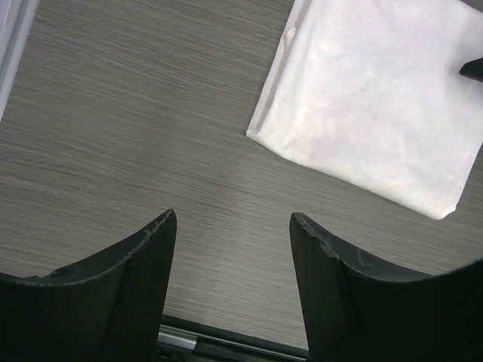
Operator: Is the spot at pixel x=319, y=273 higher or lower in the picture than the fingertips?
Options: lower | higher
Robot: lower
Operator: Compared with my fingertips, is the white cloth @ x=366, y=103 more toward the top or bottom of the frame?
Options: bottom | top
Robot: top
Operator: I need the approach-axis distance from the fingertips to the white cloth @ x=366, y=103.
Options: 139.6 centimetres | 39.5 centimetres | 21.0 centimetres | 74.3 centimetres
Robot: 21.0 centimetres
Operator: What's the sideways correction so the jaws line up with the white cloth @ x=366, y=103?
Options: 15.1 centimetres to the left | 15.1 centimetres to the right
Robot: 15.1 centimetres to the right
